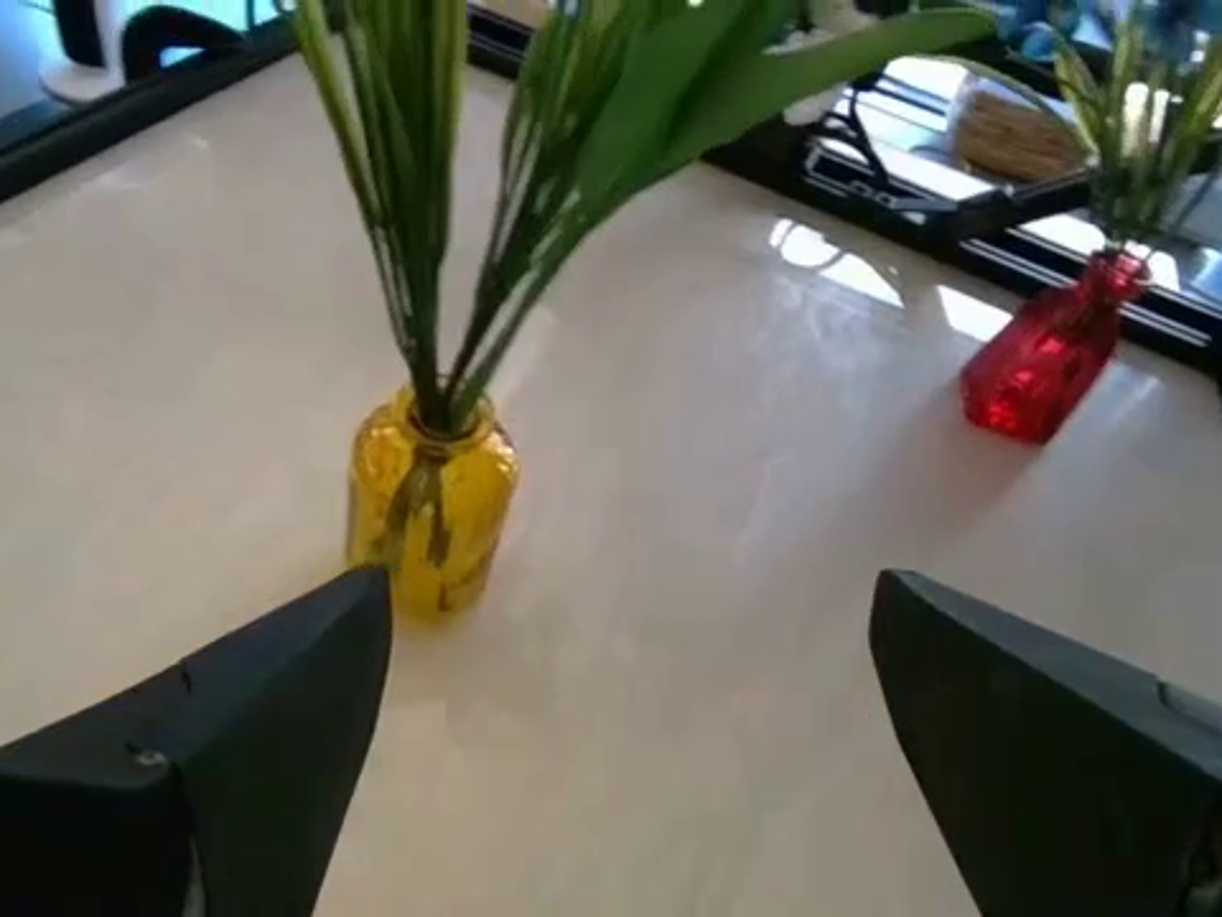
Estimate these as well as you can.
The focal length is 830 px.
### A person stands in front of the camera, facing it. Which of their hands, right or left, is nearer to the red vase seen at [1037, 370]?
Left

### Turn this picture upside down. Is the yellow vase seen at [434, 510] then on the left or right of the red vase seen at [1037, 370]?
Right

